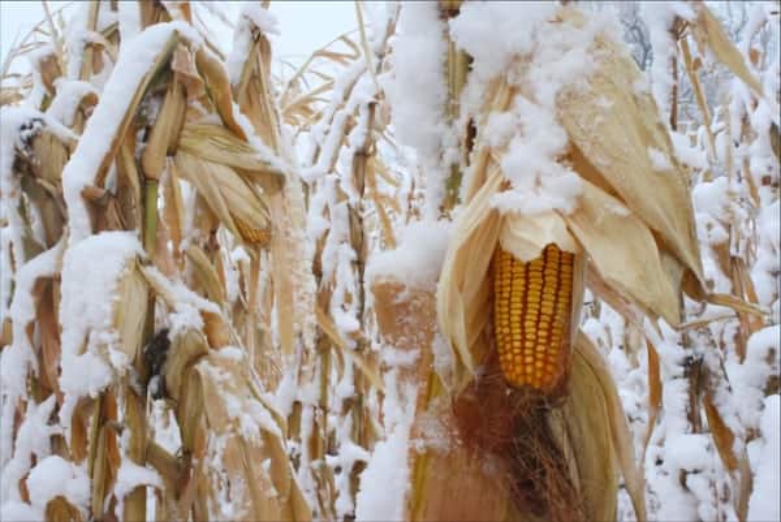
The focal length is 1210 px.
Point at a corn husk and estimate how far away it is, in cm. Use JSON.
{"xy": [629, 151], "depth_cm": 70.1}
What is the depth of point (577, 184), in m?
0.69
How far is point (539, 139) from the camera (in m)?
0.69
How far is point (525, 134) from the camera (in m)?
0.70
